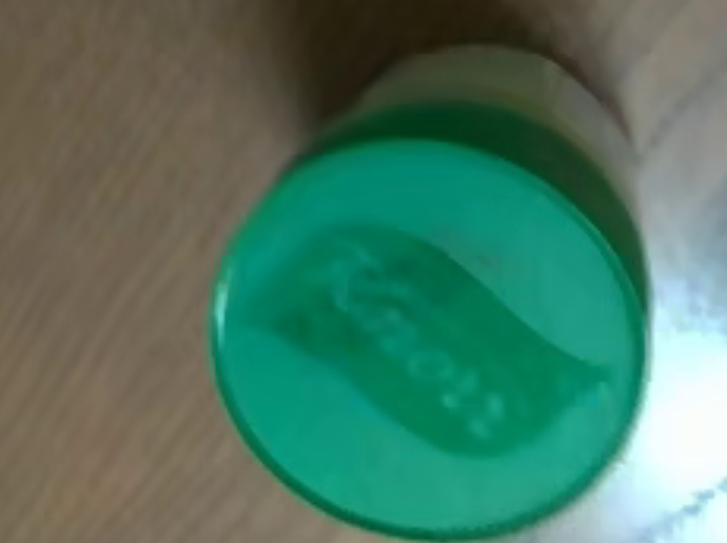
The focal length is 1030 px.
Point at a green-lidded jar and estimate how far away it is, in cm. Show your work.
Position in the image: (431, 317)
Edge pixels: (216, 293), (646, 293)
Span in the image = 646 - 216 = 430 px
Real span: about 6.2 cm
Distance = focal length * real span / span in the image = 1030 * 6.2 / 430 = 14.9 cm
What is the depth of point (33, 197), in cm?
24.6
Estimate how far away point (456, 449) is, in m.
0.155
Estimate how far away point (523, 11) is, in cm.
21.4
